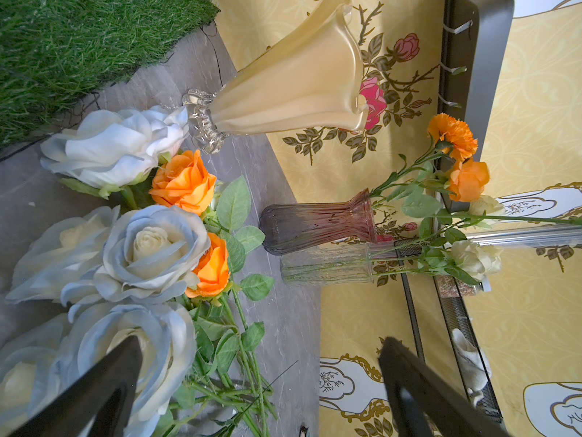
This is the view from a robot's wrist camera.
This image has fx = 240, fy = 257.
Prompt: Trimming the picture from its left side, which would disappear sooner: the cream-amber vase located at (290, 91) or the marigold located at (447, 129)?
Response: the cream-amber vase

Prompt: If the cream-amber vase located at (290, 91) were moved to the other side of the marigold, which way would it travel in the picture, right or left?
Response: right

